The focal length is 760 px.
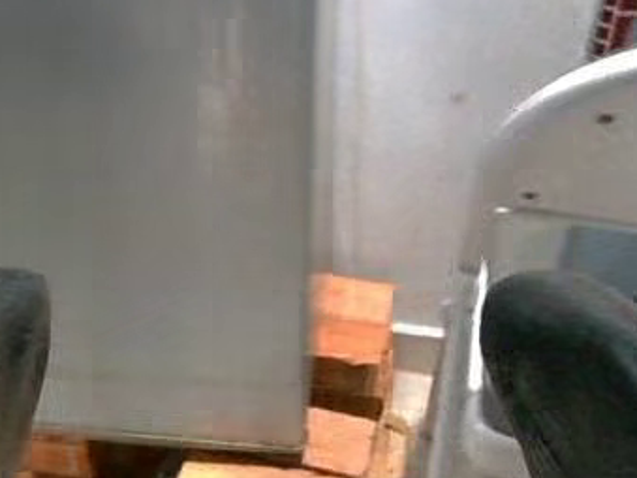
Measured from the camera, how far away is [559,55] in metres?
1.00

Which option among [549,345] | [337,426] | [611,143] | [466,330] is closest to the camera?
[549,345]

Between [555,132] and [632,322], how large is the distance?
432 millimetres

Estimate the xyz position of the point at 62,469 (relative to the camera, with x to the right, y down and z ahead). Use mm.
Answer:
(-339, 307, 963)

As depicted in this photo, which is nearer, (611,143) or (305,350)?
(611,143)

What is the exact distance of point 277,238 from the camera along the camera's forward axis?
2.306 ft

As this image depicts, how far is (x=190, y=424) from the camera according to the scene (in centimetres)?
83.2

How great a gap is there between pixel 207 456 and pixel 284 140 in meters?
0.41

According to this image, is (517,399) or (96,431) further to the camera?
(96,431)

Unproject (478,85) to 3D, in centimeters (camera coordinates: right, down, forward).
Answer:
(20.5, -20.1, 103.6)

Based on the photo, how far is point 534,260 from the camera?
25.41 inches

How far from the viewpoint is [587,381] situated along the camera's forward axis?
3.20 inches

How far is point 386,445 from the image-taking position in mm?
1068

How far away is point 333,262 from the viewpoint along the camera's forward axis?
3.960 feet

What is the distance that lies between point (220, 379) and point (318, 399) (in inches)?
9.93

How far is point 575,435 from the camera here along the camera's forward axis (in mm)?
83

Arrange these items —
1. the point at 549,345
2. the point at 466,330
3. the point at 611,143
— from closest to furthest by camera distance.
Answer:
1. the point at 549,345
2. the point at 611,143
3. the point at 466,330

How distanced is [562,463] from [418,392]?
116.9 cm

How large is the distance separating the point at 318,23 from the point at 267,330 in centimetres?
30.8

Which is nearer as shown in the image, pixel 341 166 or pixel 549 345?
pixel 549 345

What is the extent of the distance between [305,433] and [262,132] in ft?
1.21

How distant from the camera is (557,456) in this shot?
87mm

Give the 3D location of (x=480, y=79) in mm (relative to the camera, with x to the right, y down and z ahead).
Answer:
(207, -207, 1031)
